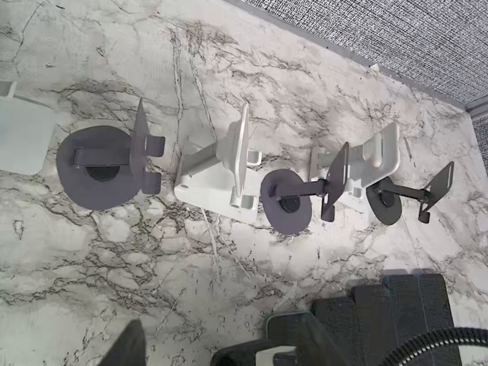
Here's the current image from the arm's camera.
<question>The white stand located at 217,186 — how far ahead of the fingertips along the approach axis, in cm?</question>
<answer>About 25.8 centimeters along the axis.</answer>
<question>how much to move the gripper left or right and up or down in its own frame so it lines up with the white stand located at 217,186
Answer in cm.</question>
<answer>Shift 0.2 centimeters to the right and 10.8 centimeters down.</answer>
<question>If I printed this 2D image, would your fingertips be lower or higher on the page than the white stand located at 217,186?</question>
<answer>In the 2D image, the fingertips appear lower than the white stand located at 217,186.</answer>
